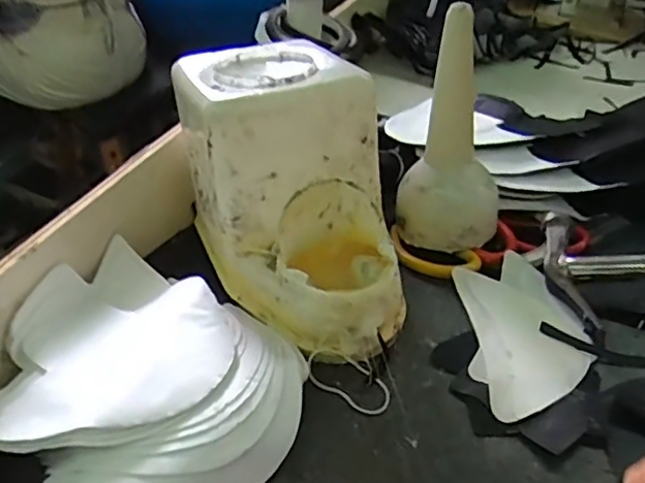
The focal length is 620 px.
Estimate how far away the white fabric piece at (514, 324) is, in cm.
46.9
